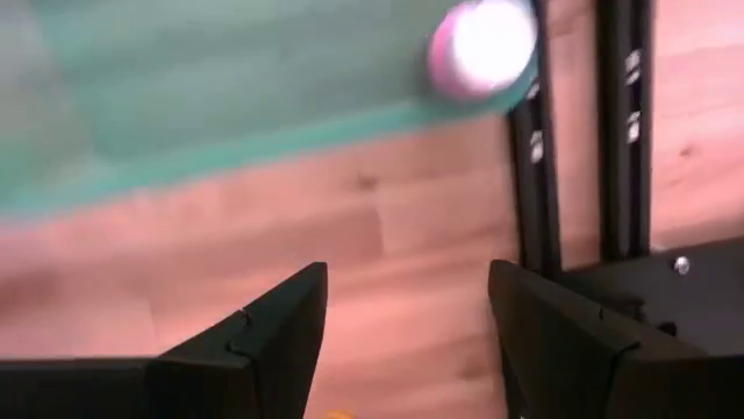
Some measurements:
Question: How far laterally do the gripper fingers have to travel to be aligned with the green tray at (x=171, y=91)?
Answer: 133 millimeters to the left.

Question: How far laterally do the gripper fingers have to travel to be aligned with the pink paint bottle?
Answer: 23 millimeters to the right.

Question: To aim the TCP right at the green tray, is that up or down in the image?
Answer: Up.

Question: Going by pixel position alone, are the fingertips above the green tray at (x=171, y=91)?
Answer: No.

